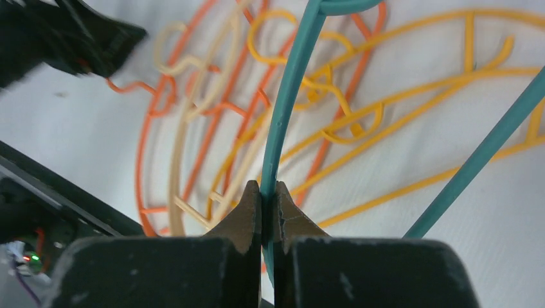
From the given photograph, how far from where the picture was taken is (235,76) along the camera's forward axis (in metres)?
0.34

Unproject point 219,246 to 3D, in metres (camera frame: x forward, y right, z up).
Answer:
(0.036, -0.007, -0.012)

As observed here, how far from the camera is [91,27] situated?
0.934 ft

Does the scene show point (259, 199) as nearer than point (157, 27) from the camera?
Yes

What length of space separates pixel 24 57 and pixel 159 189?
7.81 inches

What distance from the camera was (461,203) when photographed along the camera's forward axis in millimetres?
259

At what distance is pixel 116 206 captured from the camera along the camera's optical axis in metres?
0.40

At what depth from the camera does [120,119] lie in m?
0.40

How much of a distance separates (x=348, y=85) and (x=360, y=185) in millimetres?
107

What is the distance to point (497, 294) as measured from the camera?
0.25 metres

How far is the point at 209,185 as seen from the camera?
1.145 ft

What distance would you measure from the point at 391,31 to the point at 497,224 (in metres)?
0.21

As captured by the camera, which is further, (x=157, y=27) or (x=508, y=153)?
(x=157, y=27)

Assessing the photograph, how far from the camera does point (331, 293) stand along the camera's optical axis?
3.1cm

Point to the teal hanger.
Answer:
[289, 96]

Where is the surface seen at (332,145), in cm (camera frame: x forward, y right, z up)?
(29.8, 6.6, 1.0)

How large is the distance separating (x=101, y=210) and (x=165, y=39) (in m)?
0.27

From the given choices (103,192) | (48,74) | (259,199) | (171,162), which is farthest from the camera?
(48,74)
